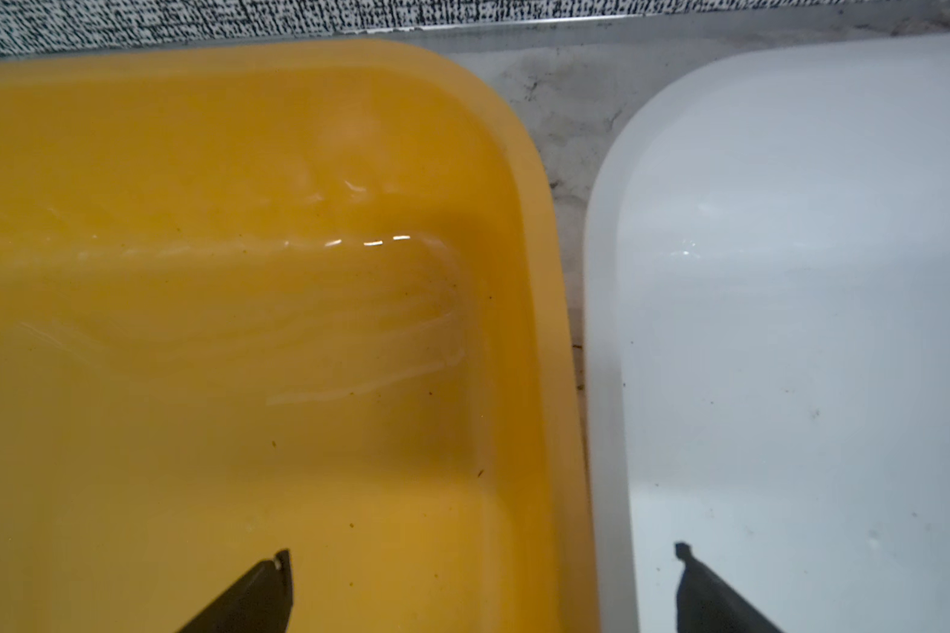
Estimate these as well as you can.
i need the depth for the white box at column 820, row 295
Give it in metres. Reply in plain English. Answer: Depth: 0.144m.
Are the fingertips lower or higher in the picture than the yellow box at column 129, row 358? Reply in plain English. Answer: The fingertips are lower in the picture.
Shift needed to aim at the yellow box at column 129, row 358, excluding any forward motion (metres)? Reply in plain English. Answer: Shift it 0.133m to the left and 0.015m up.
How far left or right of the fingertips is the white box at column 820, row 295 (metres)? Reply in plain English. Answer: Roughly 0.125m to the right for the white box at column 820, row 295.
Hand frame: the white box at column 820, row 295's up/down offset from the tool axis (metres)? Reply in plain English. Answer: Go 0.040m up.
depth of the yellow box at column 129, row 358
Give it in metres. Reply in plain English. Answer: 0.157m or so.
